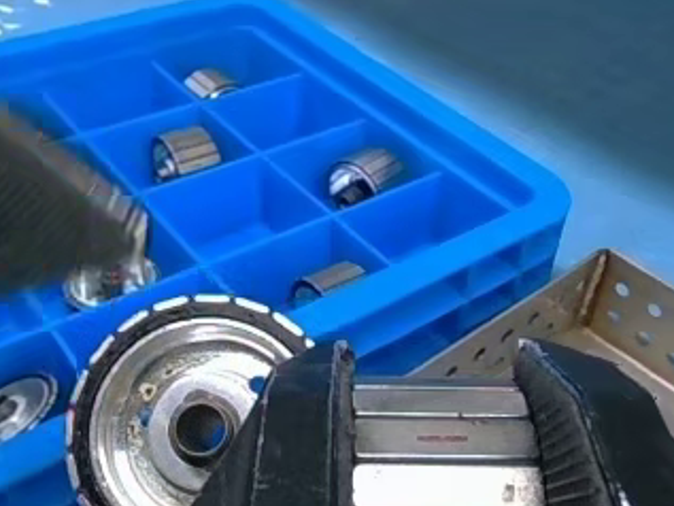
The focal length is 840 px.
- Depth reading at point (251, 453)?
- 7.2 centimetres
- Is point (18, 419) out past 10 centimetres from the camera?
- yes
- How do point (545, 122) and point (662, 475) compare, which is closer to the camera?
- point (662, 475)
- For the log: distance between point (662, 475) and point (632, 502)?
- 0.5 centimetres
- Tell me how far into the scene point (632, 502) sits, measured from the camera.
- 6.4 centimetres
- Find the real distance, not the image one, between point (587, 317) and point (545, 122).
- 16.6 centimetres
- Estimate the distance from the camera to point (587, 317).
- 32.3 centimetres
- Guess how far point (424, 466) is from the lens.
- 8.2 centimetres
